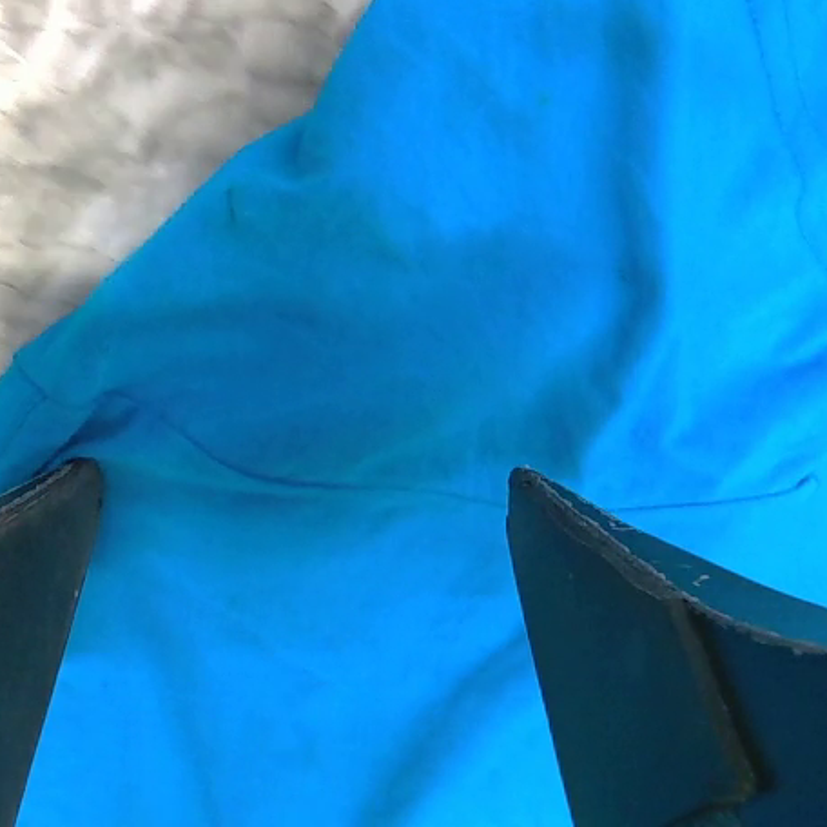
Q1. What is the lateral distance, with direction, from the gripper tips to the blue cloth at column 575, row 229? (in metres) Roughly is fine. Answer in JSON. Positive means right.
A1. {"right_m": 0.06}

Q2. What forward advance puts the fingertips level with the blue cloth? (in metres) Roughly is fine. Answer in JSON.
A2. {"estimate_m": 0.05}

